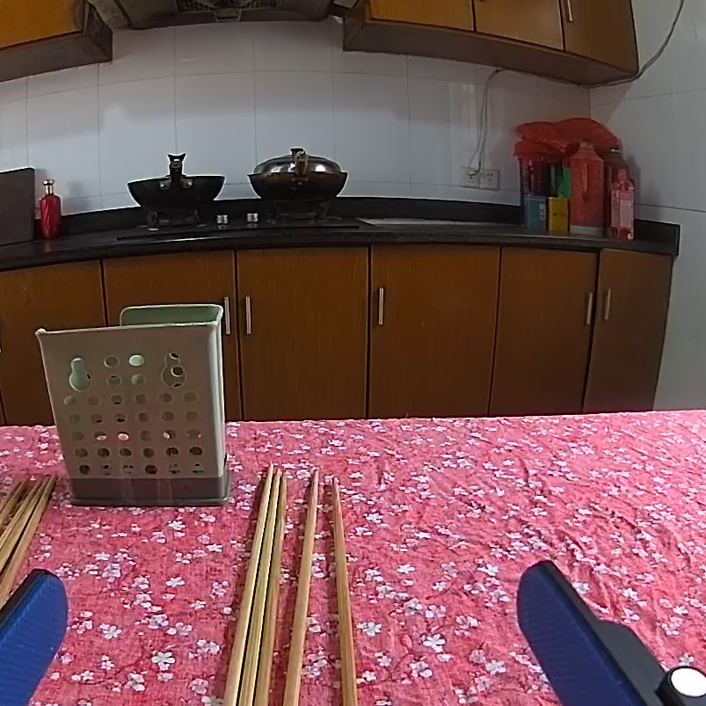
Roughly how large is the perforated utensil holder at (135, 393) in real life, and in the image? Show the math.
Actual size ≈ 15.5 cm
Opposite edges: (129, 308), (136, 505)
Apparent size = sqrt((136 - 129)^2 + (505 - 308)^2) = 197 px
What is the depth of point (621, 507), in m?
0.387
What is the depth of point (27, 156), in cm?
175.1
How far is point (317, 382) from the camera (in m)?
1.615
